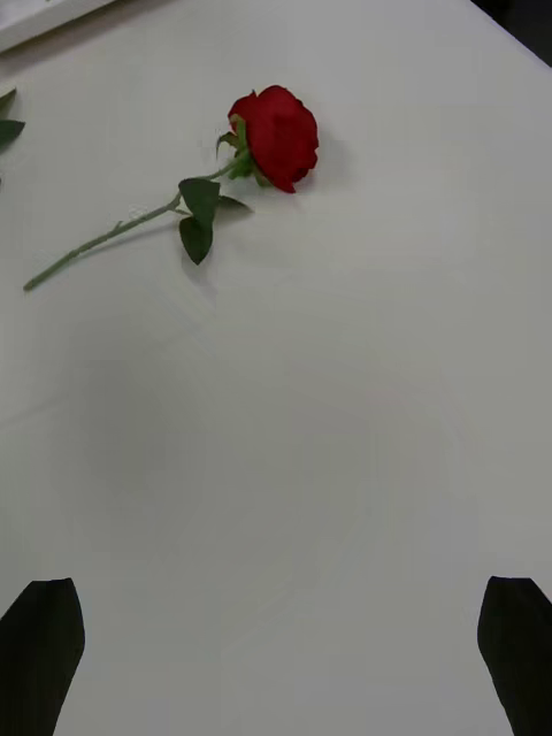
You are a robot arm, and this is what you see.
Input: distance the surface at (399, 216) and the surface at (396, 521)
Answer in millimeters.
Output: ~260 mm
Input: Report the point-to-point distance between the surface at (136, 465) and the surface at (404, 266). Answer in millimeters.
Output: ~276 mm
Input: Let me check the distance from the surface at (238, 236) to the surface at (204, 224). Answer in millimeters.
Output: ~37 mm
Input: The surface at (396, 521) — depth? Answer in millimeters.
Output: ~316 mm
